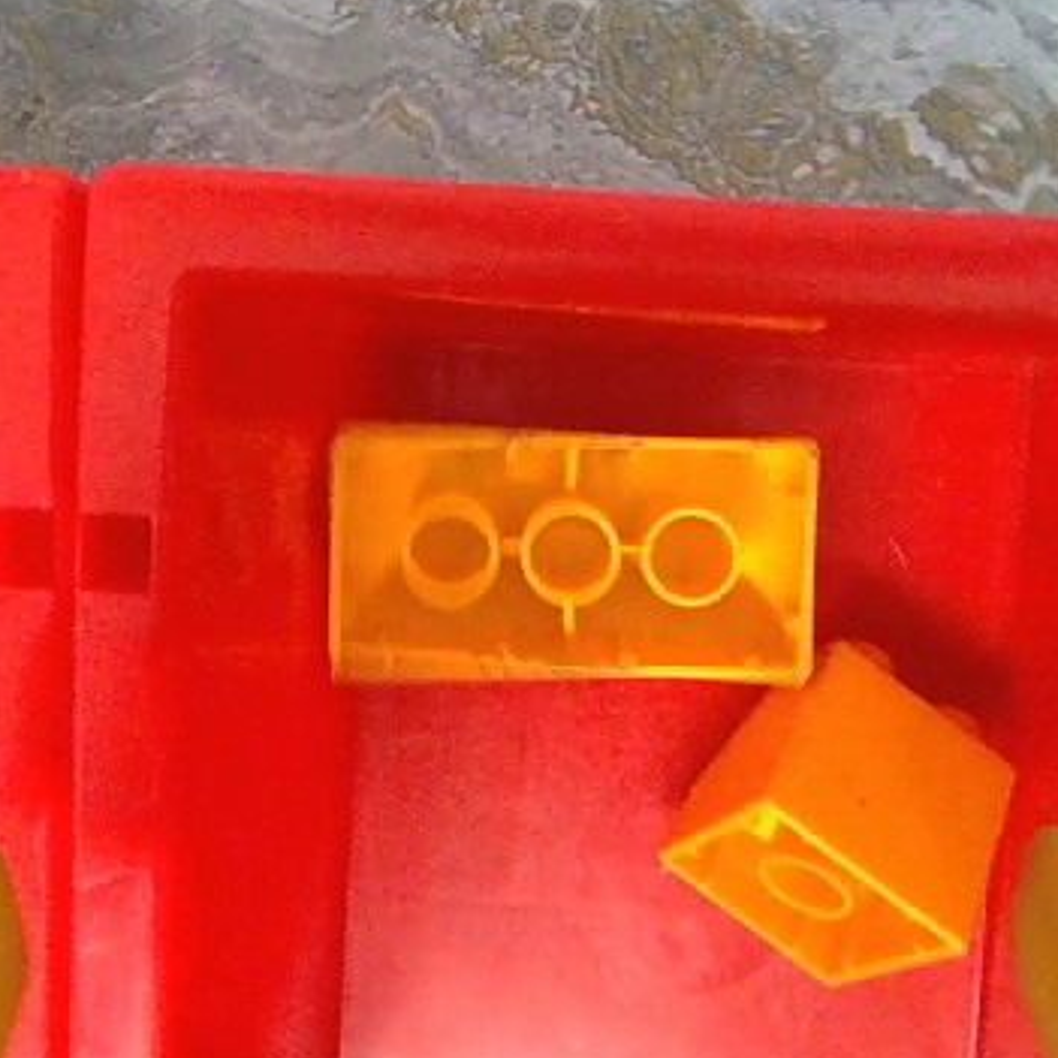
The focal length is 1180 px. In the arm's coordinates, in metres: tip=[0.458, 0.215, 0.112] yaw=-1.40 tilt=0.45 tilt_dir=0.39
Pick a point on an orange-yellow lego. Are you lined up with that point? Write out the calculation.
Orange-yellow lego: at (492, 553)
Going straight down, the gripper lands at: (576, 683)
Gap right in the image ≈ -0.008 m
Gap up in the image ≈ 0.023 m
Image right, in the arm's axes = (cos(yaw), sin(yaw)) = (cos(-1.40), sin(-1.40)) = (0.170, -0.985)
Image up, in the arm's axes = (-sin(yaw), cos(yaw)) = (0.985, 0.170)
Move = gap right · image right + gap up · image up = -0.008 · (0.170, -0.985) + 0.023 · (0.985, 0.170) = (0.021, 0.012) m
Goal = tip + move = (0.458, 0.215) + (0.021, 0.012) = (0.479, 0.227) m
Distance to move = √(0.021² + 0.012²) = 0.024 m
Lined up (within 0.02 m)? 0.024 ≥ 0.02, so no
